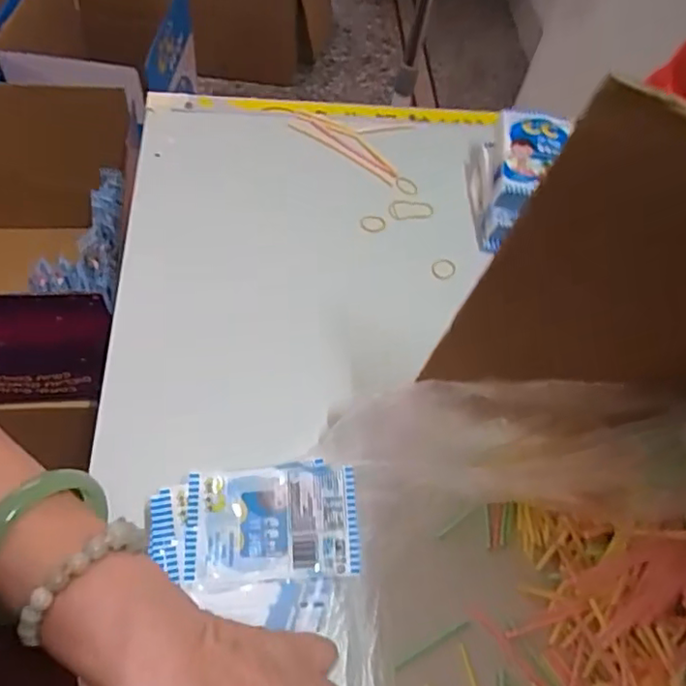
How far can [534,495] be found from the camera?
339mm

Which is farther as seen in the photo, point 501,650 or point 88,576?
point 501,650

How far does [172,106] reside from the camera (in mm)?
610

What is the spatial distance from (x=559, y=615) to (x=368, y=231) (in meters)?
0.346

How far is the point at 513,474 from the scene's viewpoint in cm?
34.4

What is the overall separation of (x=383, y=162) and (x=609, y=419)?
354 mm

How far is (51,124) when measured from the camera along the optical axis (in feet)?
2.178

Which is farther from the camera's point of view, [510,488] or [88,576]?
[510,488]

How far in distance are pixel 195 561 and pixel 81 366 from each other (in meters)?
0.328

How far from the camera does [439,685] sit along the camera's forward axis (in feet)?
1.174

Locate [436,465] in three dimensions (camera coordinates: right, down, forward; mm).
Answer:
(58, 76, 372)

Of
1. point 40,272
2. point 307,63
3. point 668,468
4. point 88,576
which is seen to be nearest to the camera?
point 88,576

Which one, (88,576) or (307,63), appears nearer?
(88,576)

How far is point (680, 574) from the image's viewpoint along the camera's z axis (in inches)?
13.74

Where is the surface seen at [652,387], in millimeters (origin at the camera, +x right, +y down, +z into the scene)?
(177, 26, 349)

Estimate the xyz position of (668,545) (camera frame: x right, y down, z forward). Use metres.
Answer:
(0.190, 0.118, 0.355)

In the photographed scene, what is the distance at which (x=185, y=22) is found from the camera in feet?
3.534

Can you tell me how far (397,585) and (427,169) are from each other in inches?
15.35

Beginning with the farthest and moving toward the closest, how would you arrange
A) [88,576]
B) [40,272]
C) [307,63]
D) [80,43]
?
[307,63], [80,43], [40,272], [88,576]

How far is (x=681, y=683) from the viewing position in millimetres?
320

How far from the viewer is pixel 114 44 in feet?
4.035

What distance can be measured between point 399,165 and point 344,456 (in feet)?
1.086

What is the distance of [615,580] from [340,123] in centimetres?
48.2
